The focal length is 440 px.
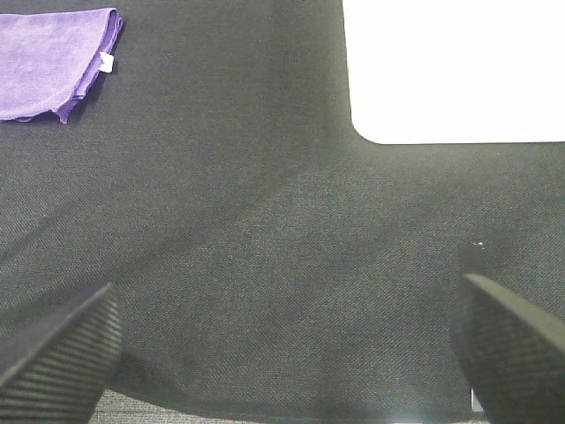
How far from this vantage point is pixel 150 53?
52.2cm

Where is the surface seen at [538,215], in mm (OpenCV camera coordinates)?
(218, 16, 381)

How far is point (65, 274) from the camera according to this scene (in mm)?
371

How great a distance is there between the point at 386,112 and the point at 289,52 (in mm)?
141

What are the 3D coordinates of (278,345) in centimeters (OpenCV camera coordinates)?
(-0.3, 11.1, 33.1)

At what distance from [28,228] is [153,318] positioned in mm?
151

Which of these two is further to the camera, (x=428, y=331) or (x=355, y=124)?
(x=355, y=124)

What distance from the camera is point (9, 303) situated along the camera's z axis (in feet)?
1.178

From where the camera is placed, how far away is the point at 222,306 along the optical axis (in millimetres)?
349

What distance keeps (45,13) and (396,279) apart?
53.4 cm

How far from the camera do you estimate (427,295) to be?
34.7 cm

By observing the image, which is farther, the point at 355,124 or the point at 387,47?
the point at 387,47

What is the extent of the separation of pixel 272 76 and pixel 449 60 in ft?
0.637

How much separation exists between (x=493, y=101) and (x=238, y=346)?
1.133ft

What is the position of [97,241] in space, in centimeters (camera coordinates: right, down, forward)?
(-16.1, 3.9, 38.7)

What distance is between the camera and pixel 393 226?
382 millimetres

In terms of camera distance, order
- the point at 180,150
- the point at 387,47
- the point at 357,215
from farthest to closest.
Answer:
1. the point at 387,47
2. the point at 180,150
3. the point at 357,215

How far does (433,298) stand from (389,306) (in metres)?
0.035

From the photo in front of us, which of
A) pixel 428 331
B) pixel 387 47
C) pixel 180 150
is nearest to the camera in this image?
pixel 428 331

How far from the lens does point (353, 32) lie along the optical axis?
0.519m

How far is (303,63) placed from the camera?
19.71 inches

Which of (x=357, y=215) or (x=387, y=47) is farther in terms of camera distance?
(x=387, y=47)

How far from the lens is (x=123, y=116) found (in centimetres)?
46.9
